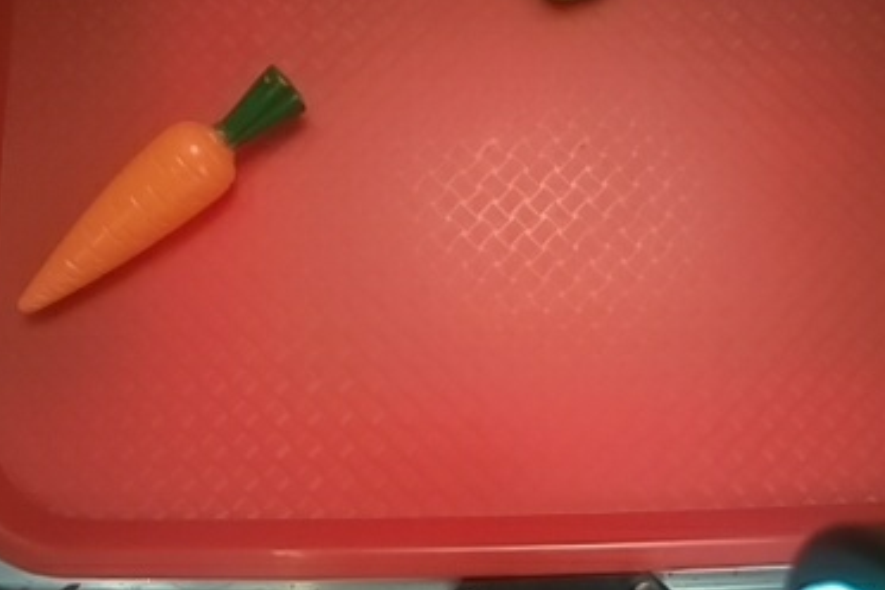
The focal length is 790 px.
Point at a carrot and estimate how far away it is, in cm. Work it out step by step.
Position in the image: (181, 172)
Edges: (50, 303), (279, 75)
Span in pixels = √((279 - 50)² + (303 - 75)²) = 323 px
Physical span ≈ 11.7 cm
Depth = focal length · physical span / span in pixels = 790 · 11.7 / 323 = 28.6 cm
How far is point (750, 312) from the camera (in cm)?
29.6
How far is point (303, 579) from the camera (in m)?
0.27
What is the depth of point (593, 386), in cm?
29.1
